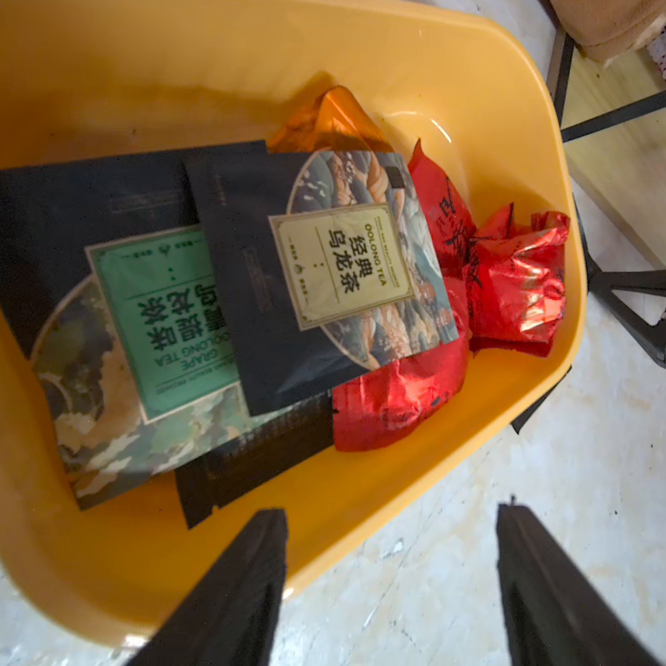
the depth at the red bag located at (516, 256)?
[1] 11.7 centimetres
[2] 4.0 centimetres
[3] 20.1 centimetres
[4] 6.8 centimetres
3

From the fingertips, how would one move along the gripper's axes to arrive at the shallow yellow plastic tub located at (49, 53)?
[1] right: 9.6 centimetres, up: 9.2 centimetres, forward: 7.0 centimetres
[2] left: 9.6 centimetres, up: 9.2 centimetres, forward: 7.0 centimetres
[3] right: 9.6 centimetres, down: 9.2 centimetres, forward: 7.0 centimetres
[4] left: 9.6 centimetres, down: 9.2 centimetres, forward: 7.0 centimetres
2

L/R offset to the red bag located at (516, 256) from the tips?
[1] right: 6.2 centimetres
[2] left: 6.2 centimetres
1

